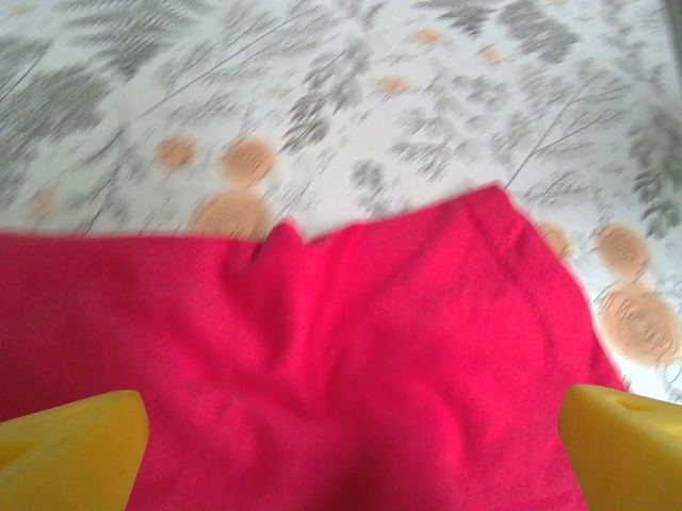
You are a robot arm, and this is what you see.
Question: Give the 3D distance separating pixel x=33, y=75 and pixel x=632, y=163.
Answer: ~0.355 meters

Question: Is pixel x=469, y=207 more in the foreground than pixel x=196, y=335?
Answer: no

Question: Pixel x=66, y=144 vs pixel x=431, y=473: is the first one nearer the camera?
Answer: no

